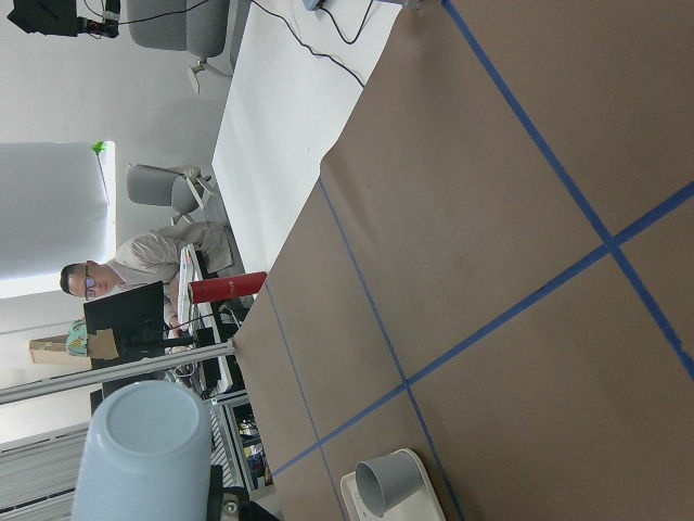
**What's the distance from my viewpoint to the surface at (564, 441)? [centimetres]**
52.3 cm

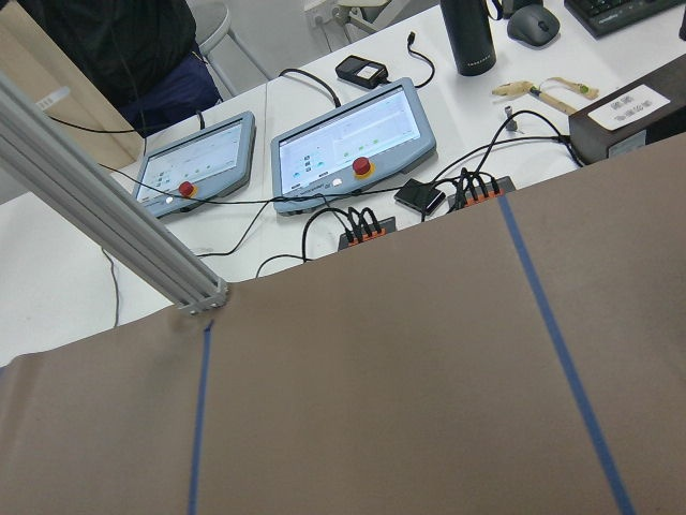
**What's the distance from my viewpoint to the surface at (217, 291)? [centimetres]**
63.8 cm

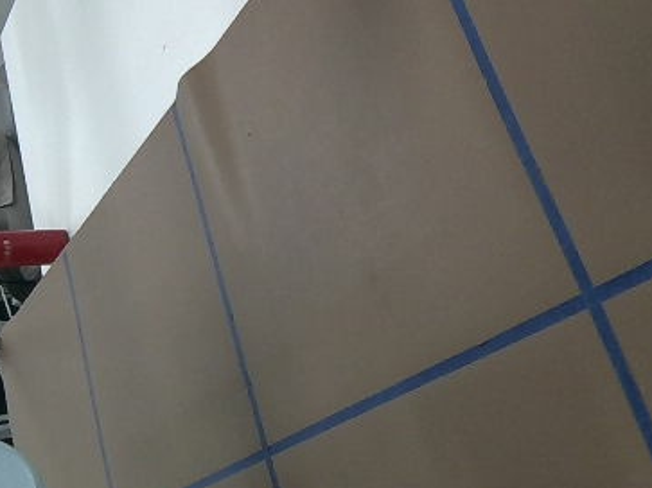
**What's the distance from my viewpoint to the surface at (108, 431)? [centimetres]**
110.8 cm

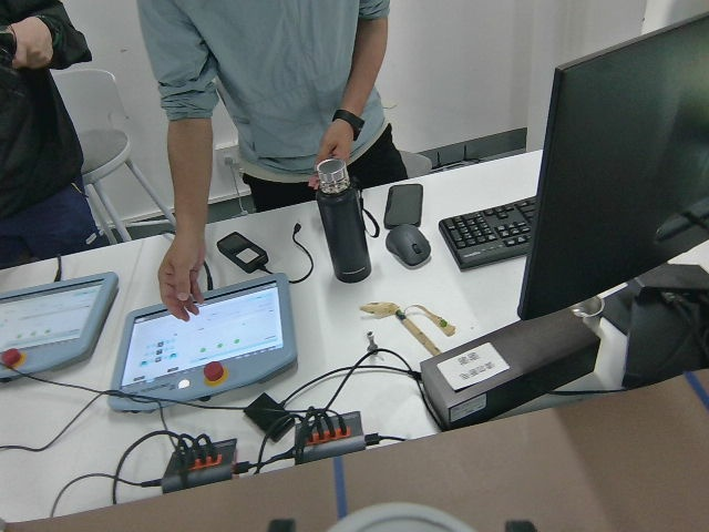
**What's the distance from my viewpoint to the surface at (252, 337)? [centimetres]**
82.6 cm

